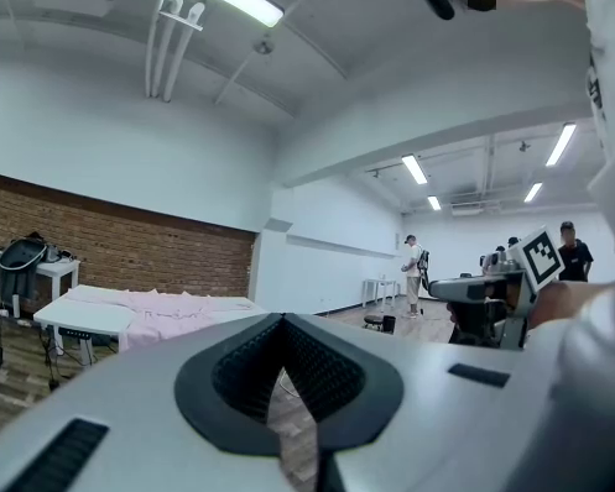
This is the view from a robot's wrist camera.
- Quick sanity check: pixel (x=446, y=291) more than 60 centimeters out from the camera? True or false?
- false
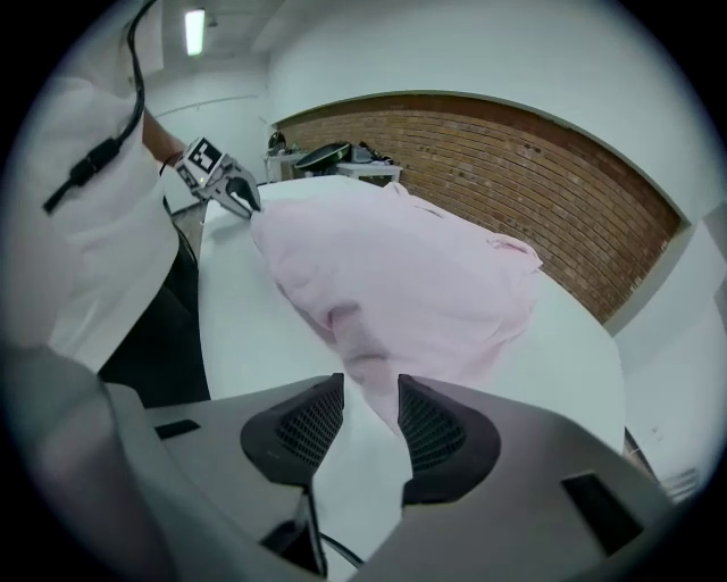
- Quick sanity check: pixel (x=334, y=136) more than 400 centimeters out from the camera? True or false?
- false
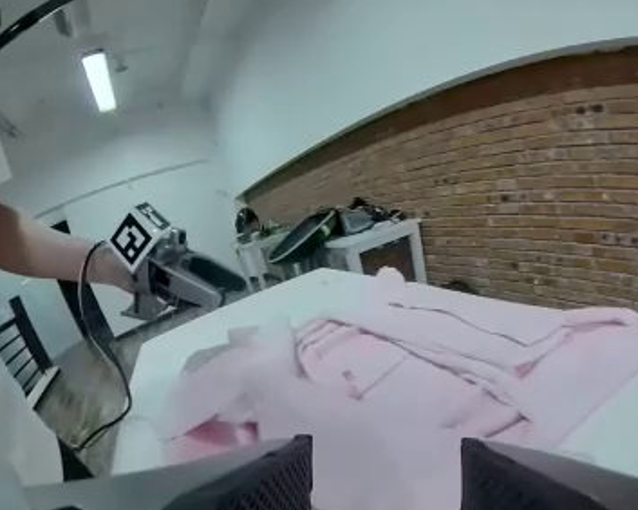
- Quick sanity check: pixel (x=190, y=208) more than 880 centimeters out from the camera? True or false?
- false
